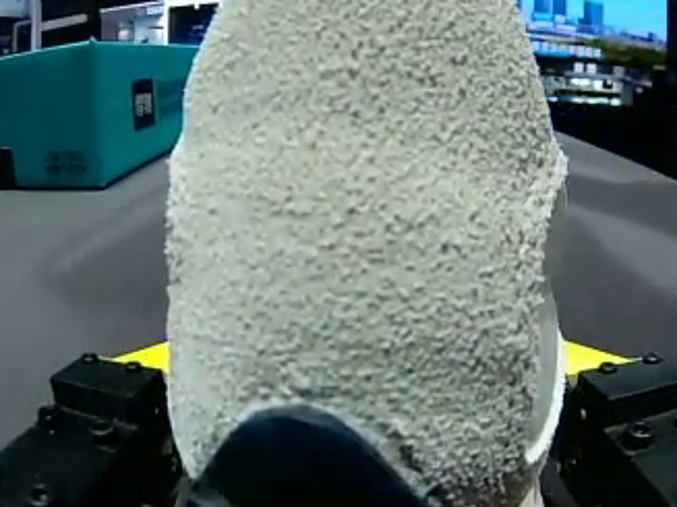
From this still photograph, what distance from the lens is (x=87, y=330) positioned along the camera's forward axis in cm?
17.8

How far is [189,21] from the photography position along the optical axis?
423.6 centimetres

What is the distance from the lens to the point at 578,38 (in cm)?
232.6

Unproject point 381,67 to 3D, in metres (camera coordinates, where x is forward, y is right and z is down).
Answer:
(0.050, 0.005, -0.023)

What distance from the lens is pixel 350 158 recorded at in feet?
0.168

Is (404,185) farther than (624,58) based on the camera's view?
No

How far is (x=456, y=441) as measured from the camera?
0.050m

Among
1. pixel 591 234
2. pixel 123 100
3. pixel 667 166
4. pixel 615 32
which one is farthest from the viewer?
pixel 667 166

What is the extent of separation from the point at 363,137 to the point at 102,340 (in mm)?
170

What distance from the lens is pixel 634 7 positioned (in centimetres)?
222.9

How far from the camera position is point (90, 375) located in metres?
0.075

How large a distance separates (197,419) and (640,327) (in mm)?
189

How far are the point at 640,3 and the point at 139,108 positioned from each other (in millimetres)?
3381

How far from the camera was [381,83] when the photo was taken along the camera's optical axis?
5.1 cm

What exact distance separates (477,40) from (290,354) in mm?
46

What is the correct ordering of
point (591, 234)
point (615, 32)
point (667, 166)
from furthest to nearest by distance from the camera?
1. point (667, 166)
2. point (615, 32)
3. point (591, 234)

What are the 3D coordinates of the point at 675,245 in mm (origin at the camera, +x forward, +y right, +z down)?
(238, 231, 4)

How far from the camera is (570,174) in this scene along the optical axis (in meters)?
0.414

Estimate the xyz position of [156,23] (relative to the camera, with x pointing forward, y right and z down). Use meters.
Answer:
(4.212, -2.175, -2.503)

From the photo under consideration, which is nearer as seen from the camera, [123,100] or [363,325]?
[363,325]

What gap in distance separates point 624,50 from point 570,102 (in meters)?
0.741

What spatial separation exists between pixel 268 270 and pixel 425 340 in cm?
2.0

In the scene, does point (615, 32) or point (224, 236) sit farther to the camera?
point (615, 32)
